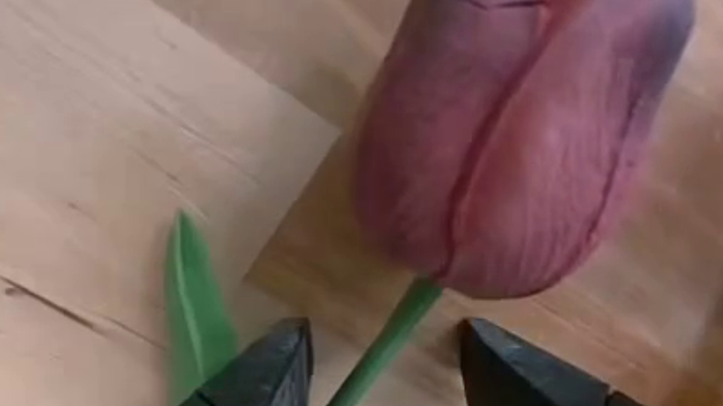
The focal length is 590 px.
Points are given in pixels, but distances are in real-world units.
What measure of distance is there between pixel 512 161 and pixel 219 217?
53 millimetres

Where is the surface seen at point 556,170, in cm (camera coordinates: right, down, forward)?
(2.4, -0.4, 7.5)

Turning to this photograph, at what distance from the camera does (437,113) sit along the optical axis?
0.249 feet

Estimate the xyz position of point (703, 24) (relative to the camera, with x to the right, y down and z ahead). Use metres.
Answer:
(0.054, -0.028, 0.097)

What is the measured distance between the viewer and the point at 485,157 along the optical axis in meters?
0.08

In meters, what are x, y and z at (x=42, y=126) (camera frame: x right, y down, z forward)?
(-0.055, -0.013, 0.099)

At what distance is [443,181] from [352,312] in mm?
39

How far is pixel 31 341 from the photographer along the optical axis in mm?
109

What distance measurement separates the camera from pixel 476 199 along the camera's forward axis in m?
0.08

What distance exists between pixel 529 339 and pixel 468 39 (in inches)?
2.33

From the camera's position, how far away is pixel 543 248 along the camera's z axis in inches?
3.08

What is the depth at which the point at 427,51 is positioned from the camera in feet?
0.25

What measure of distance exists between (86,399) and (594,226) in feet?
0.32

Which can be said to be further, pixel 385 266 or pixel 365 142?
pixel 385 266

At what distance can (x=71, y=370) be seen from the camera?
11.0 cm

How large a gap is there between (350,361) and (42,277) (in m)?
0.06

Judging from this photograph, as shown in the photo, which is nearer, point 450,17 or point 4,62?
point 450,17

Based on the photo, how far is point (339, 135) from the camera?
10.0 cm

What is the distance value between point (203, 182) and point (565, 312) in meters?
0.07

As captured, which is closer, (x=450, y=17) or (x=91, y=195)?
(x=450, y=17)

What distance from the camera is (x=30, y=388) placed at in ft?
0.36
